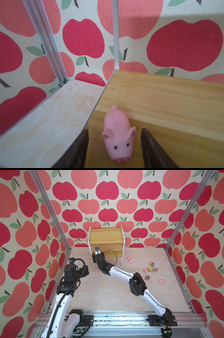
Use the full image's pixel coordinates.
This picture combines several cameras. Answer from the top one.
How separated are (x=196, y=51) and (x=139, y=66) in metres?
0.164

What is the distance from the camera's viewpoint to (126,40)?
309 millimetres

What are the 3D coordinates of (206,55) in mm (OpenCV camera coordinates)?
(268, -74, 256)

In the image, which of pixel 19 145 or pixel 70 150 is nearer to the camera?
pixel 70 150

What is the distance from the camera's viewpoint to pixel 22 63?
1.162 feet

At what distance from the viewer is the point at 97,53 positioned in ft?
1.234

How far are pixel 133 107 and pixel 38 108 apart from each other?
0.375 meters

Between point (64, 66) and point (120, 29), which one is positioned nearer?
point (120, 29)

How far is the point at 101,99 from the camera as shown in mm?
160

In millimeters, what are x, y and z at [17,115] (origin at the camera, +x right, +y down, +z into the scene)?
(-360, 113, 375)

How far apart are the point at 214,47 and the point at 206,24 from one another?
2.45 inches

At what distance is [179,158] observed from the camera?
9.5 cm

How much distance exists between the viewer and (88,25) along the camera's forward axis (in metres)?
0.326

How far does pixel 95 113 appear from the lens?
0.140m

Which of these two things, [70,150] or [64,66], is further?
[64,66]

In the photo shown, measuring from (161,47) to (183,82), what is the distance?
145mm

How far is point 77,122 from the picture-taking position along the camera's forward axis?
0.311 metres

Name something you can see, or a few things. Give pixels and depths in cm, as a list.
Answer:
- pig (118,135): 8.9 cm
